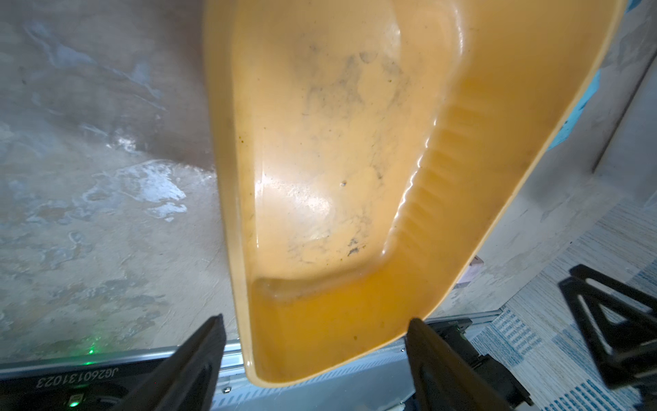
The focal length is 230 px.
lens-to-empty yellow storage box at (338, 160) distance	153 millimeters
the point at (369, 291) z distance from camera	222 millimeters
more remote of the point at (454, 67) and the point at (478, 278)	the point at (478, 278)
